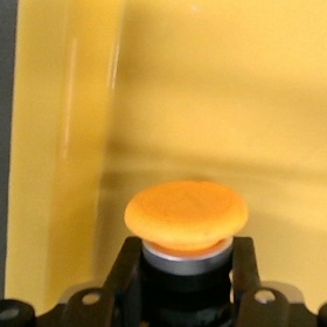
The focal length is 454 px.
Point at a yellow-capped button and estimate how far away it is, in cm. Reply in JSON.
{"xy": [186, 218], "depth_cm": 14.3}
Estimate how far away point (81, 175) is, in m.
0.158
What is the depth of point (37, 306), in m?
0.159
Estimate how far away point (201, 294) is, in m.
0.146
